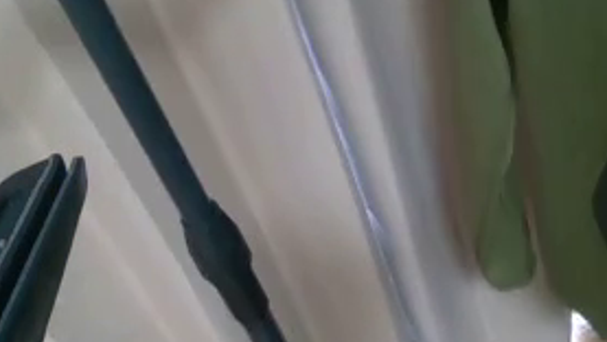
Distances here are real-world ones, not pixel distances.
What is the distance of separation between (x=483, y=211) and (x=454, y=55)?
200 millimetres

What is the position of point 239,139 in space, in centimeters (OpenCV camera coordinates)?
(-7.0, -3.4, 78.7)

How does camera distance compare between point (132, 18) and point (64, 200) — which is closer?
point (64, 200)

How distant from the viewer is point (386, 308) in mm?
938

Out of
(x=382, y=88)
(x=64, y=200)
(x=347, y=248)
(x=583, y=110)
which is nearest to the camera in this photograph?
(x=64, y=200)

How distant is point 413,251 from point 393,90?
0.736 ft

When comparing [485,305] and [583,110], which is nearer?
[583,110]

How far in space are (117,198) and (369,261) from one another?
318 millimetres

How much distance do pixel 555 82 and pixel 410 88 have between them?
0.212 meters

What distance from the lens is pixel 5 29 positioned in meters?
0.598

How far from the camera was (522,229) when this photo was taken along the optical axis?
747mm

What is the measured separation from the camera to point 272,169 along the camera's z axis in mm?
809

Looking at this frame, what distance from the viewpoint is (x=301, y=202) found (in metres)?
0.834

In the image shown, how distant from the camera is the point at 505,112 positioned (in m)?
0.620

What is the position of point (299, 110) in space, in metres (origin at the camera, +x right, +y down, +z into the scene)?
(-0.005, -0.061, 0.736)

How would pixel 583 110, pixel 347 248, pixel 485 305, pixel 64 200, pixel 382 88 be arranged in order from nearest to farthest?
pixel 64 200, pixel 583 110, pixel 382 88, pixel 347 248, pixel 485 305

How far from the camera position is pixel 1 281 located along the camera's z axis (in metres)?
0.116

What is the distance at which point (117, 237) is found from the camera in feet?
2.548

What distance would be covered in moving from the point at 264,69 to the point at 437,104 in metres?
0.202

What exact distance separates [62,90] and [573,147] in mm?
443

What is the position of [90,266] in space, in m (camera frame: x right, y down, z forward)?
(-0.243, 0.109, 0.816)

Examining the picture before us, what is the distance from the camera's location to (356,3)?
0.657 m
